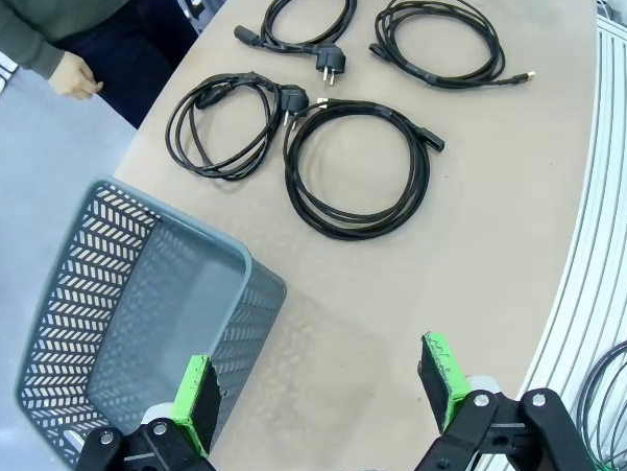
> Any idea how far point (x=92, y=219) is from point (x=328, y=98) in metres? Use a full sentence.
distance from point (x=92, y=219) to point (x=328, y=98) is roughly 0.308m
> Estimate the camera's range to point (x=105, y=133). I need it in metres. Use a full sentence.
The range from the camera to point (x=105, y=133) is 1.658m.
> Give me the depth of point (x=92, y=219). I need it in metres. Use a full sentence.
Relative to the camera, point (x=92, y=219) sits at a depth of 0.369m.
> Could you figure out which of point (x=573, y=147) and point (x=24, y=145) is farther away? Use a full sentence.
Between point (x=573, y=147) and point (x=24, y=145), the object deeper in the scene is point (x=24, y=145).
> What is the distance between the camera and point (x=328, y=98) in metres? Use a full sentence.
The depth of point (x=328, y=98) is 0.434m.
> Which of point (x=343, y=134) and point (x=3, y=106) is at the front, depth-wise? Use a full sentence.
Weighing point (x=343, y=134) against point (x=3, y=106) for camera distance, the nearer is point (x=343, y=134).
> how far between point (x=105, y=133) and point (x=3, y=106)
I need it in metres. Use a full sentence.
The actual distance between point (x=105, y=133) and point (x=3, y=106) is close to 1.480m.
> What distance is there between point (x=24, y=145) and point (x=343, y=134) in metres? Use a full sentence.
The segment joining point (x=24, y=145) and point (x=343, y=134) has a length of 2.382m.
